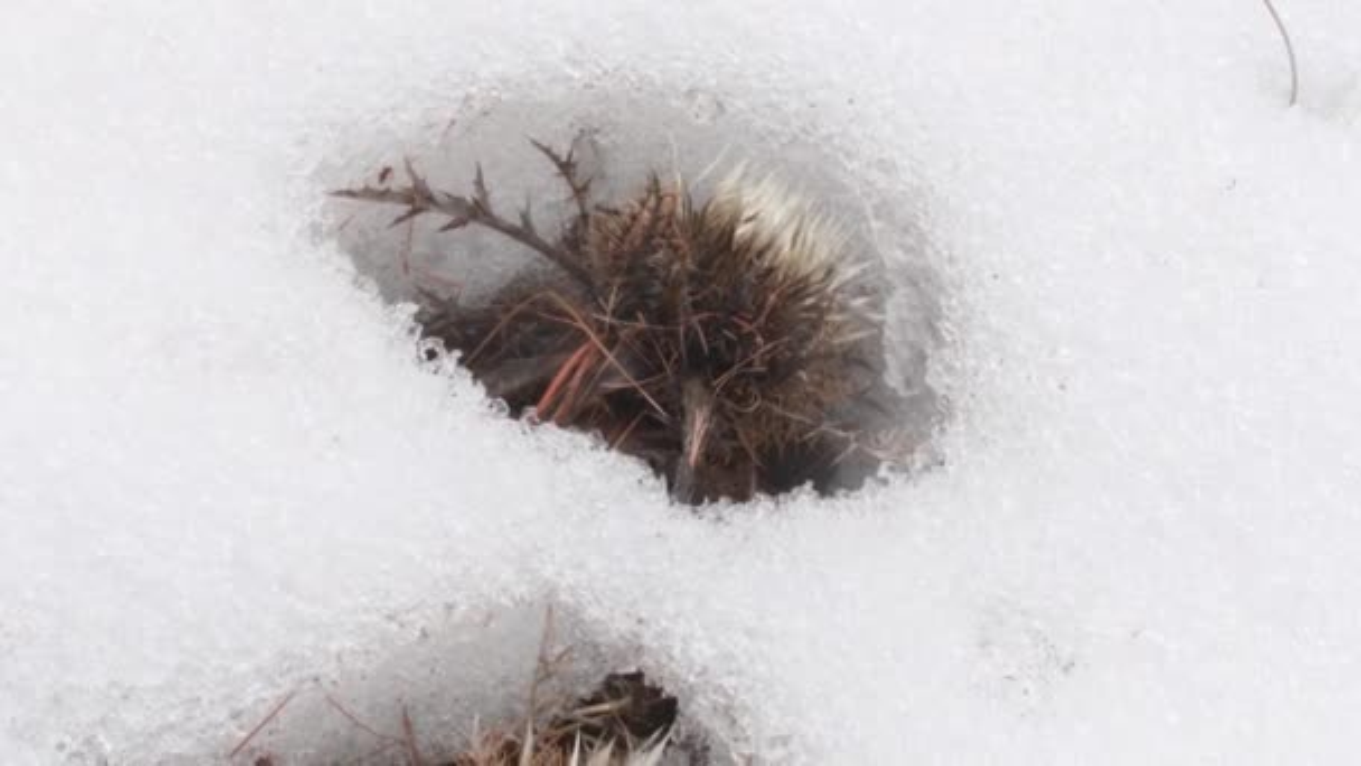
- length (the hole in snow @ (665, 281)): 0.114 m
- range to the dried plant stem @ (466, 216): 0.371 m
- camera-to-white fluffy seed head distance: 0.384 m
